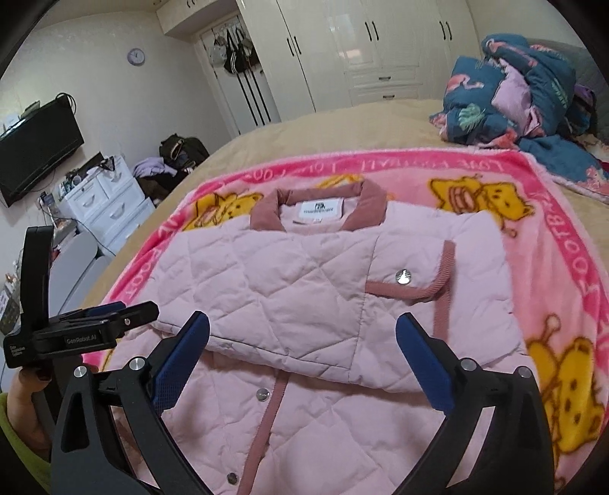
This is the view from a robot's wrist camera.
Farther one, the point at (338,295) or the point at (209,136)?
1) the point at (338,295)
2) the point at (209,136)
2
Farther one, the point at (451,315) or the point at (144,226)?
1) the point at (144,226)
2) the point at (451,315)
1
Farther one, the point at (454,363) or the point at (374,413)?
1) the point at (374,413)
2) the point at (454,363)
1
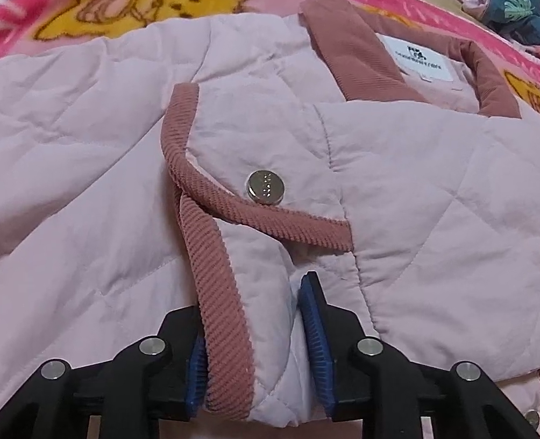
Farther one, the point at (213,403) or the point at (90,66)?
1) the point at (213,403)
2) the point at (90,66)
2
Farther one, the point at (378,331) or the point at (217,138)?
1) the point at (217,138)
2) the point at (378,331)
1
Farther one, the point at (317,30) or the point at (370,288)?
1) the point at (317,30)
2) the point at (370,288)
1
